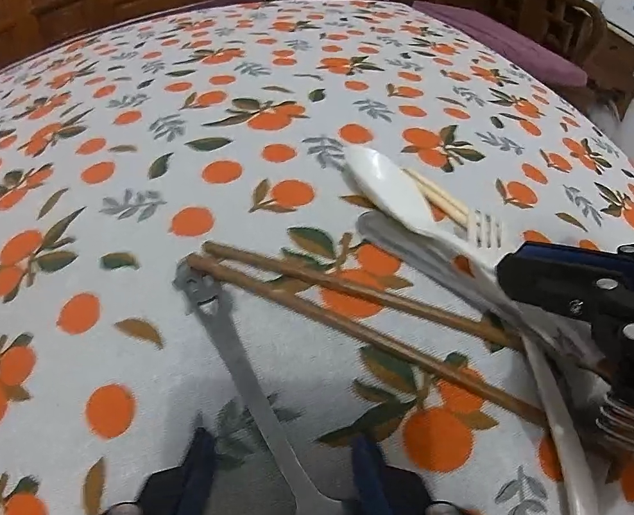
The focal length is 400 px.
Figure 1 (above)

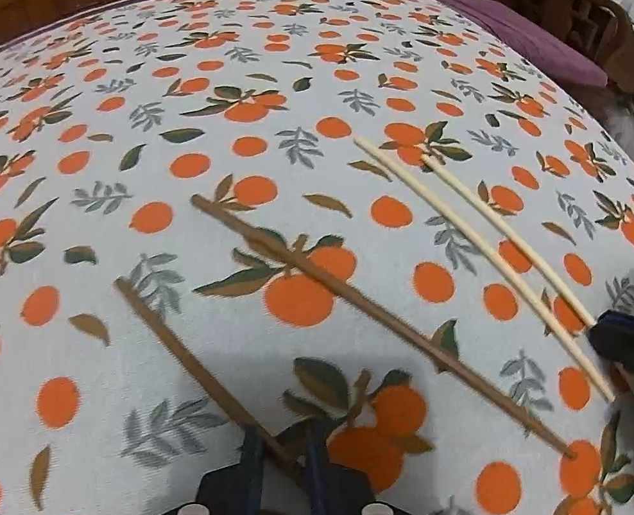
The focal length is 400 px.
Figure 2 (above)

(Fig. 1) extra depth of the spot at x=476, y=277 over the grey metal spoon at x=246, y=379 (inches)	1.4
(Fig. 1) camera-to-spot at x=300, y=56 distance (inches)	13.3
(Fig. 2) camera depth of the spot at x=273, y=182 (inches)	7.8
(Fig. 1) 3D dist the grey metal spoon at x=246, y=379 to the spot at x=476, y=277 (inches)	4.3
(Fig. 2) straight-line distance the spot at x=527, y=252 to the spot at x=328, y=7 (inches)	14.9
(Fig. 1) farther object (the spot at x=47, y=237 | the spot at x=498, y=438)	spot at x=47, y=237
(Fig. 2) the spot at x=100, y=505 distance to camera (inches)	4.0
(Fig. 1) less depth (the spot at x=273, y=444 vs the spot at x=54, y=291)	spot at x=273, y=444
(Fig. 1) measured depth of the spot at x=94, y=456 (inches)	4.3
